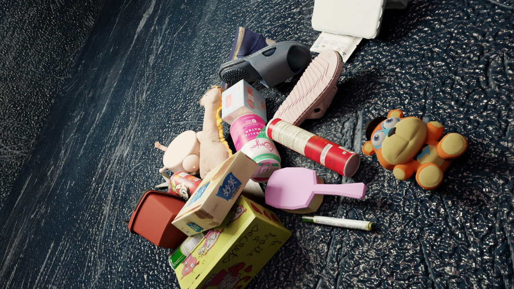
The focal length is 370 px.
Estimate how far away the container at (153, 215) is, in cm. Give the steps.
Opposite edges: (129, 230), (180, 230)
Physical span across the view ≈ 13.1 cm
Span in pixels = 180 - 129 = 51 px
Depth = focal length * physical span / span in pixels = 370 * 13.1 / 51 = 95.0 cm
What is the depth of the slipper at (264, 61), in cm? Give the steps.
Opposite edges: (222, 81), (308, 48)
Physical span across the view ≈ 23.6 cm
Span in pixels = sqrt((308 - 222)^2 + (81 - 48)^2) = 92 px
Depth = focal length * physical span / span in pixels = 370 * 23.6 / 92 = 94.9 cm
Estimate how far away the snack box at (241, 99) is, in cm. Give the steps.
Opposite edges: (221, 103), (265, 103)
Physical span across the view ≈ 11.4 cm
Span in pixels = 265 - 221 = 44 px
Depth = focal length * physical span / span in pixels = 370 * 11.4 / 44 = 95.9 cm
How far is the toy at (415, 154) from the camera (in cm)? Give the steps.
Opposite edges: (367, 123), (448, 167)
Physical span across the view ≈ 15.5 cm
Span in pixels = sqrt((448 - 367)^2 + (167 - 123)^2) = 92 px
Depth = focal length * physical span / span in pixels = 370 * 15.5 / 92 = 62.3 cm
